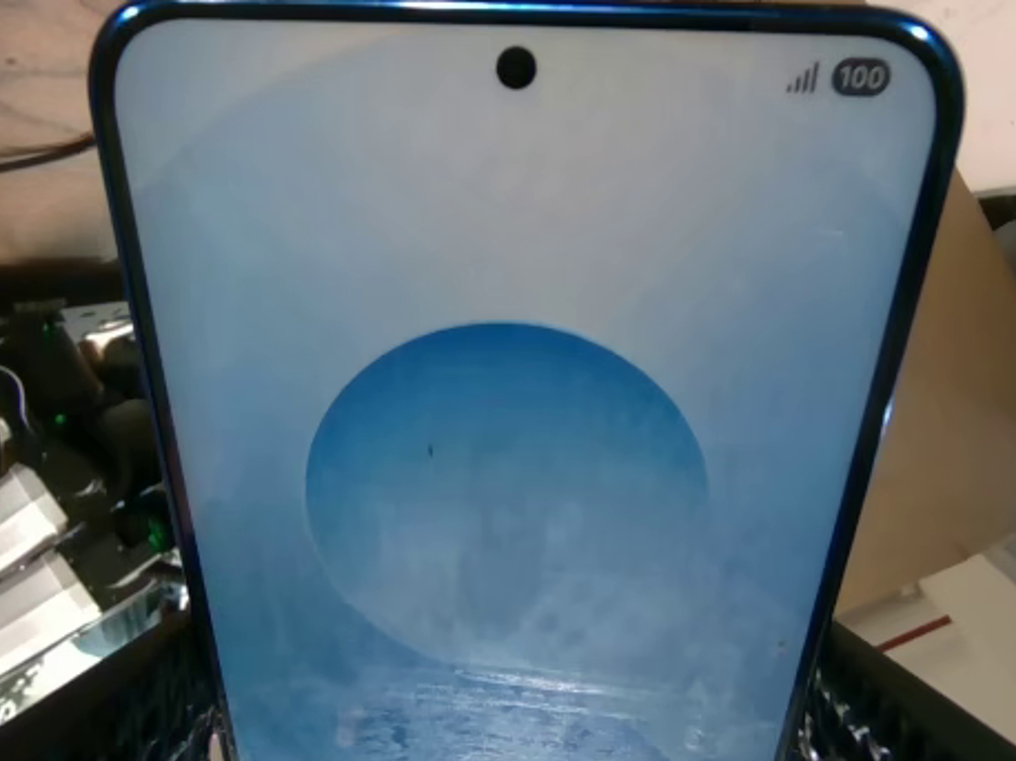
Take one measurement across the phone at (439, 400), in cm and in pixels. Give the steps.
True size ≈ 7.4 cm
Endpoints: (154, 400), (886, 400)
Size in the image = 886 - 154 = 732 px
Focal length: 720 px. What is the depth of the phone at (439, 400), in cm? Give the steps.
Distance = focal length * true size / size in the image = 720 * 7.4 / 732 = 7.3 cm
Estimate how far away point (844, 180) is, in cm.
6.3
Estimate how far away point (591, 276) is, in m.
0.07
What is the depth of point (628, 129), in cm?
6.2
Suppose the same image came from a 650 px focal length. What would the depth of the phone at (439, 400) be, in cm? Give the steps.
Distance = focal length * true size / size in the image = 650 * 7.4 / 732 = 6.6 cm
